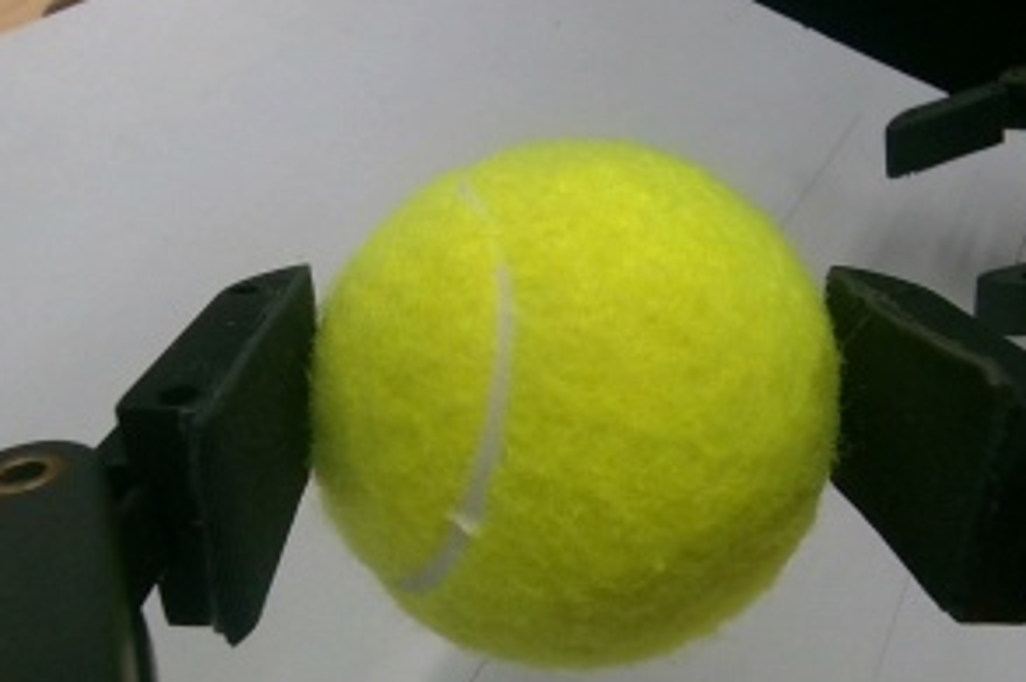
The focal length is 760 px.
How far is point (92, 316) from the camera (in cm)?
23.6
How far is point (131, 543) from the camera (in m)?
0.074
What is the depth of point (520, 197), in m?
0.088
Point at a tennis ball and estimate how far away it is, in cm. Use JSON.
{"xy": [576, 354], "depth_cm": 8.1}
